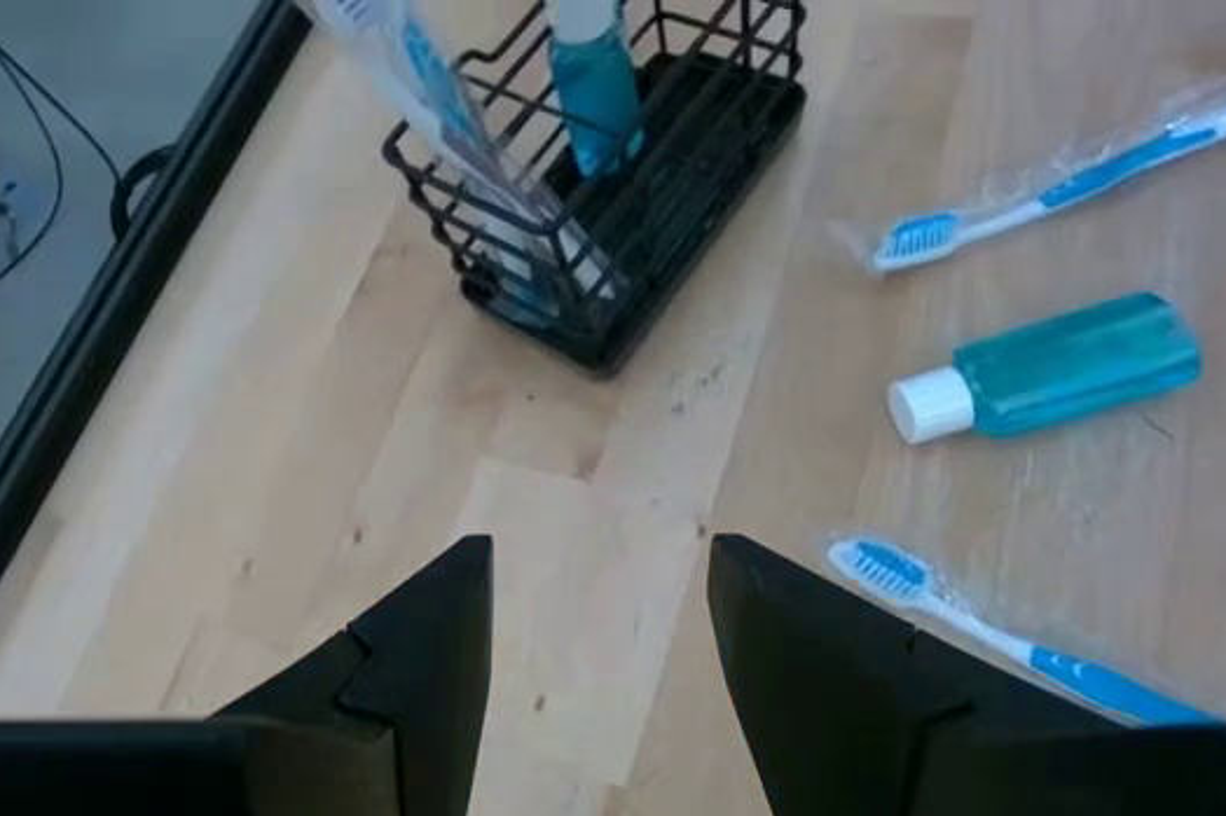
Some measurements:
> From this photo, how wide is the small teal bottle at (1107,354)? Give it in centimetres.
3.3cm.
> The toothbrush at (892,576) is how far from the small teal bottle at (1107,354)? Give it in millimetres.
103mm.
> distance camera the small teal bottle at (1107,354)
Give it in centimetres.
24.6cm.
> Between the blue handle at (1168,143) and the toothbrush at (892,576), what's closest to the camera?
The toothbrush.
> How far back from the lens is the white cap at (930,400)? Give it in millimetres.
252mm.
